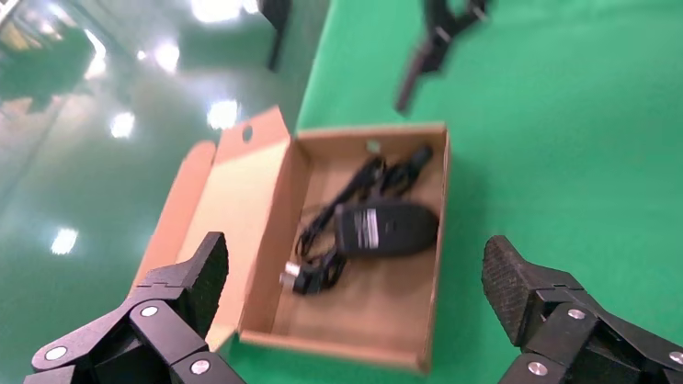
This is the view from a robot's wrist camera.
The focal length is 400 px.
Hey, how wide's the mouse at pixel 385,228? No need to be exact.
Around 0.05 m
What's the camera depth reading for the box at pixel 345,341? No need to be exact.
Around 0.39 m
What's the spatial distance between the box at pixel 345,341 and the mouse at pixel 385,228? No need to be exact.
Around 0.12 m
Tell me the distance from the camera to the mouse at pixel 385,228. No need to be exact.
Around 0.37 m
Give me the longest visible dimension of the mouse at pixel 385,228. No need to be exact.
Around 0.10 m
